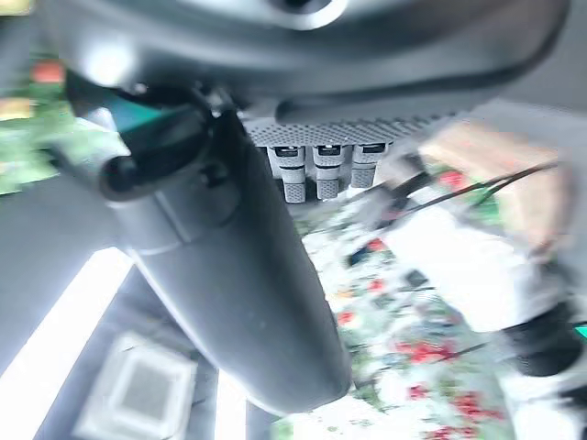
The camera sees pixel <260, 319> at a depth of 0.075 m.
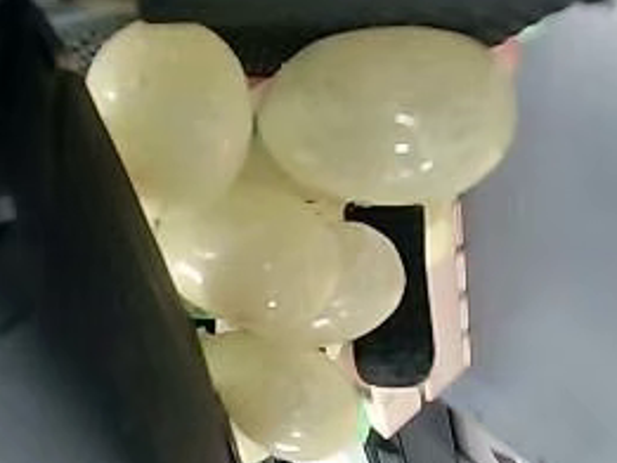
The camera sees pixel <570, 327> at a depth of 0.644 m.
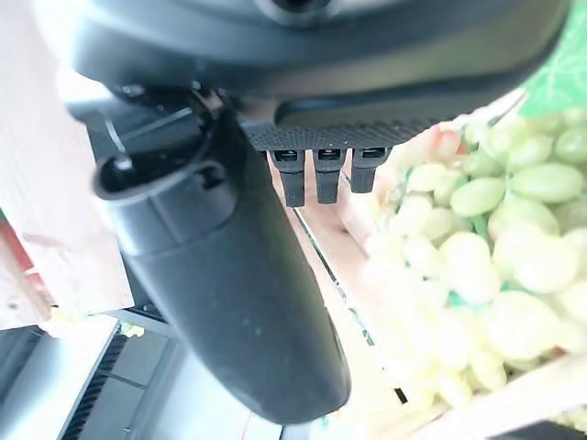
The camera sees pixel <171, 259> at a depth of 0.062 m.
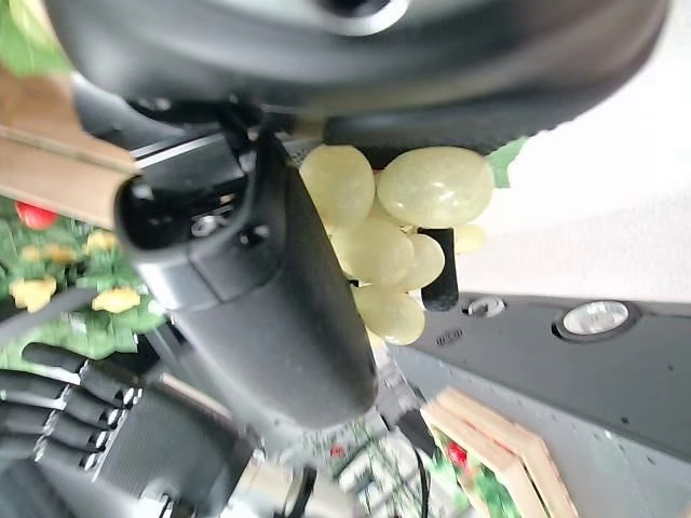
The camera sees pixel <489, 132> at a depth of 0.062 m.
